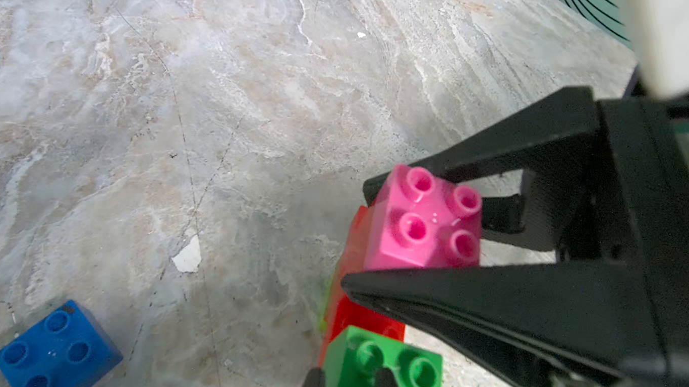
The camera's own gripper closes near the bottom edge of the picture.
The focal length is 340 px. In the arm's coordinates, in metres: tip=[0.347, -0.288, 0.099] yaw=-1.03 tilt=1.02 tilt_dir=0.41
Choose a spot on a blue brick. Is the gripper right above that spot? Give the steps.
Blue brick: pixel (54, 362)
Where the gripper would land: (346, 379)
Offset right in the image ≈ -0.108 m
Offset up in the image ≈ 0.009 m
Image right, in the arm's axes = (cos(yaw), sin(yaw)) = (cos(-1.03), sin(-1.03)) = (0.515, -0.857)
Image up, in the arm's axes = (-sin(yaw), cos(yaw)) = (0.857, 0.515)
Move = offset right * image right + offset up * image up = -0.108 * (0.515, -0.857) + 0.009 * (0.857, 0.515) = (-0.048, 0.097) m
Target = tip + move = (0.347, -0.288) + (-0.048, 0.097) = (0.299, -0.191) m
Distance to move = sqrt((-0.048)^2 + 0.097^2) = 0.108 m
Lined up (within 0.02 m)? 0.108 >= 0.02, so no
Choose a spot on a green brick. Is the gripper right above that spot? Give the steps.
Green brick: pixel (363, 351)
Where the gripper would land: (346, 379)
Offset right in the image ≈ 0.004 m
Offset up in the image ≈ 0.006 m
Image right, in the arm's axes = (cos(yaw), sin(yaw)) = (cos(-1.03), sin(-1.03)) = (0.515, -0.857)
Image up, in the arm's axes = (-sin(yaw), cos(yaw)) = (0.857, 0.515)
Move = offset right * image right + offset up * image up = 0.004 * (0.515, -0.857) + 0.006 * (0.857, 0.515) = (0.007, 0.000) m
Target = tip + move = (0.347, -0.288) + (0.007, 0.000) = (0.354, -0.288) m
Distance to move = sqrt(0.007^2 + 0.000^2) = 0.007 m
Lined up (within 0.02 m)? 0.007 < 0.02, so yes
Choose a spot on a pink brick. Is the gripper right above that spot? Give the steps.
Pink brick: pixel (427, 211)
Where the gripper would land: (346, 379)
Offset right in the image ≈ 0.021 m
Offset up in the image ≈ 0.041 m
Image right, in the arm's axes = (cos(yaw), sin(yaw)) = (cos(-1.03), sin(-1.03)) = (0.515, -0.857)
Image up, in the arm's axes = (-sin(yaw), cos(yaw)) = (0.857, 0.515)
Move = offset right * image right + offset up * image up = 0.021 * (0.515, -0.857) + 0.041 * (0.857, 0.515) = (0.046, 0.003) m
Target = tip + move = (0.347, -0.288) + (0.046, 0.003) = (0.393, -0.285) m
Distance to move = sqrt(0.046^2 + 0.003^2) = 0.046 m
Lined up (within 0.02 m)? 0.046 >= 0.02, so no
